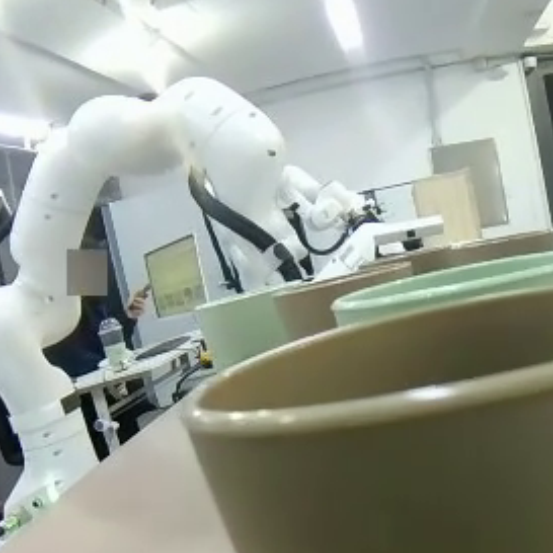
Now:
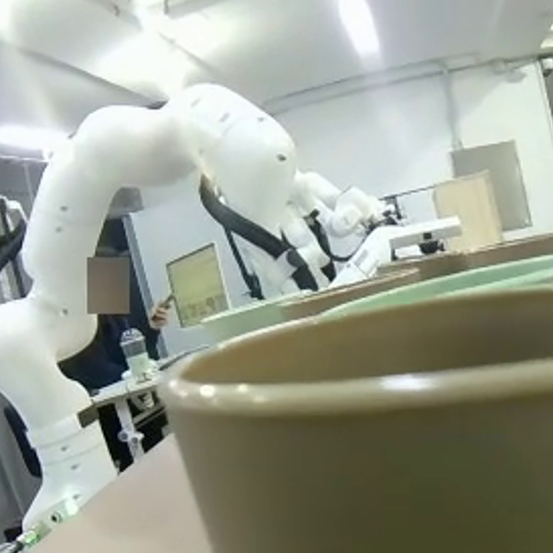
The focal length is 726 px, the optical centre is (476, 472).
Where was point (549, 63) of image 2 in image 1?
[531, 62]
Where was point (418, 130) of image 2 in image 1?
[399, 126]
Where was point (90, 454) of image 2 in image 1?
[71, 441]
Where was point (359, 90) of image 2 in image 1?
[342, 84]
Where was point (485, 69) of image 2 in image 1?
[467, 67]
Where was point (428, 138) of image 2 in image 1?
[408, 134]
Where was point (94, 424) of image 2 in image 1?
[76, 411]
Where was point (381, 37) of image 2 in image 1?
[365, 32]
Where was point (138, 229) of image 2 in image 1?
[116, 219]
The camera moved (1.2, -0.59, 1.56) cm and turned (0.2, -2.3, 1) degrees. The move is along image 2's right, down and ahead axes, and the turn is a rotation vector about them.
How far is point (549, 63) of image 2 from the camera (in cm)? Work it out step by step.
Match in image 1: (531, 62)
Lens distortion: too large to triangulate
Depth by eye ≈ 544.4 cm
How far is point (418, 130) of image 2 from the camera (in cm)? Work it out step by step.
Match in image 1: (399, 126)
Lens distortion: too large to triangulate
Depth by eye ≈ 560.4 cm
